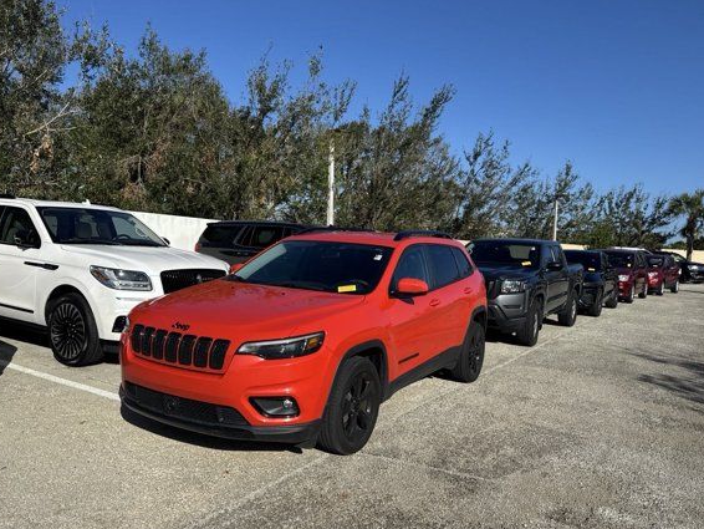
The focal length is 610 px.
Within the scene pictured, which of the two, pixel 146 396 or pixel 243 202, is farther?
pixel 243 202

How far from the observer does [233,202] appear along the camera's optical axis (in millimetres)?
19827

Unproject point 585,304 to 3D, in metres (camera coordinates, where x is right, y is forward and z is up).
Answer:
(5.62, 14.82, -0.96)

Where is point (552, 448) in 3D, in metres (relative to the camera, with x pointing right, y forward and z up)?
(1.63, 4.95, -1.49)

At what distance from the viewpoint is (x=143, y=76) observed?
2120cm

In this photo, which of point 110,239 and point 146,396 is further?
point 110,239

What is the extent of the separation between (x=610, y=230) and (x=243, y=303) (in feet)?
146

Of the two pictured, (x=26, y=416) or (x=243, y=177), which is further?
(x=243, y=177)

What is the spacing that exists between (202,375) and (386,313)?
1.58m

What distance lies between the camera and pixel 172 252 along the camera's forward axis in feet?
25.1

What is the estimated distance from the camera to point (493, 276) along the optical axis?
955 centimetres

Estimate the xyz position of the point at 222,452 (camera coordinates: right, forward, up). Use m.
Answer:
(-0.96, 4.46, -1.38)

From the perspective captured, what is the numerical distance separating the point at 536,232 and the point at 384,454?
33.6 m

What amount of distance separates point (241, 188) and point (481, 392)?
14.3 metres

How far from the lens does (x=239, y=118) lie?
19.5 meters

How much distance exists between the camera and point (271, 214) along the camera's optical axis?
20.8 metres

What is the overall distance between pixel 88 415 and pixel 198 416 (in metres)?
1.57

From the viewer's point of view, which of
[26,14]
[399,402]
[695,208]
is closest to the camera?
[399,402]

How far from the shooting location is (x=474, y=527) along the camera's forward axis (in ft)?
11.6

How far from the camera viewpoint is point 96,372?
6.35 metres

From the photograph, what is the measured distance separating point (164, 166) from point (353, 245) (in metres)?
17.9

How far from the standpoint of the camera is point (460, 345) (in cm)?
662

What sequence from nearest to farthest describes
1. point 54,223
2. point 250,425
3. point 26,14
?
point 250,425, point 54,223, point 26,14
